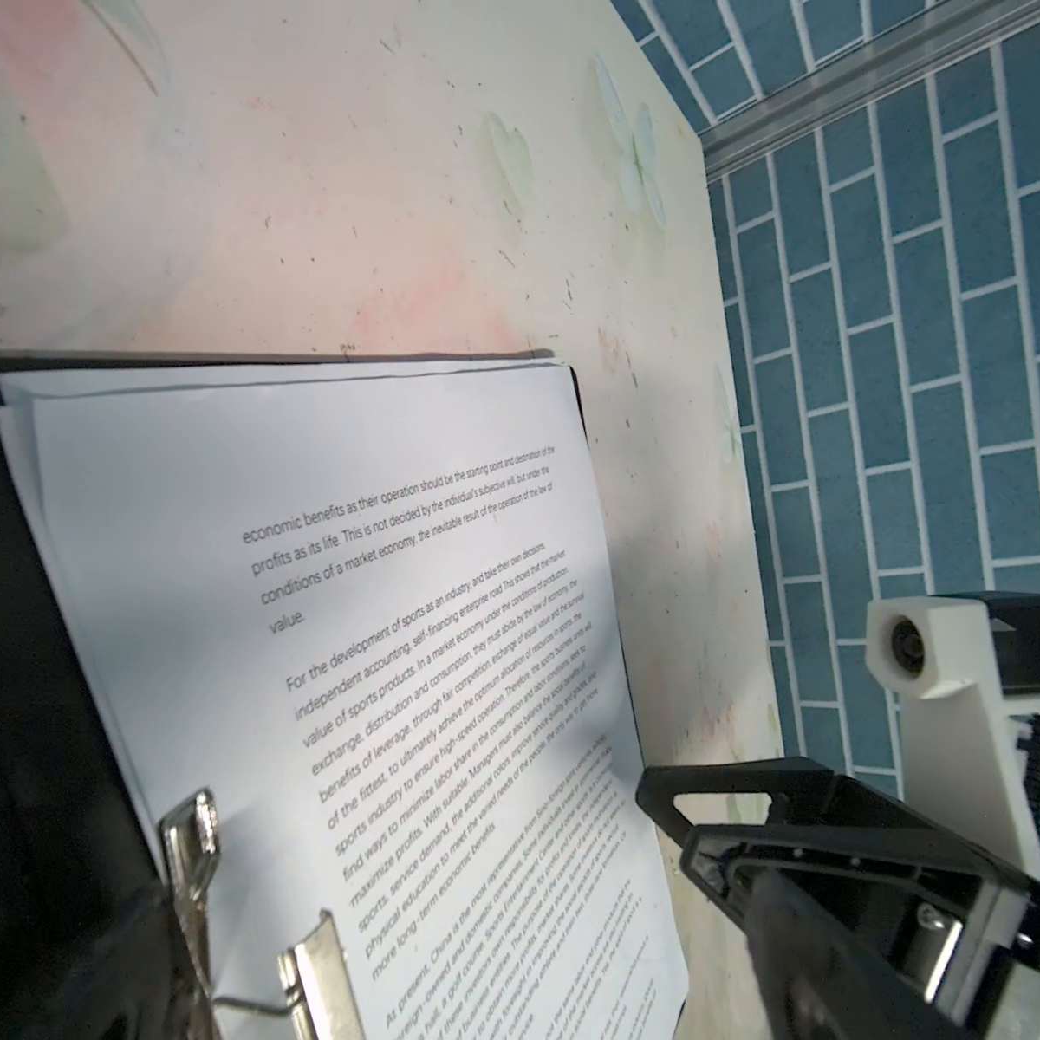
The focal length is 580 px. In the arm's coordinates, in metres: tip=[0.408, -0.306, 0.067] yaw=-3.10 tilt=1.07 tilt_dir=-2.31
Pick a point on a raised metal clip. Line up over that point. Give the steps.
Raised metal clip: at (317, 981)
Spot straight below the gripper: (266, 851)
Gap right in the picture: about 0.016 m
Gap up in the picture: about -0.029 m
Picture right, in the arm's axes = (cos(yaw), sin(yaw)) = (cos(-3.10), sin(-3.10)) = (-0.999, -0.042)
Picture up, in the arm's axes = (-sin(yaw), cos(yaw)) = (0.042, -0.999)
Move = gap right * picture right + gap up * picture up = 0.016 * (-0.999, -0.042) + (-0.029) * (0.042, -0.999) = (-0.017, 0.028) m
Goal = tip + move = (0.408, -0.306) + (-0.017, 0.028) = (0.391, -0.278) m
Distance to move = sqrt((-0.017)^2 + 0.028^2) = 0.033 m
Lined up before the move (within 0.02 m)? 0.033 >= 0.02, so no
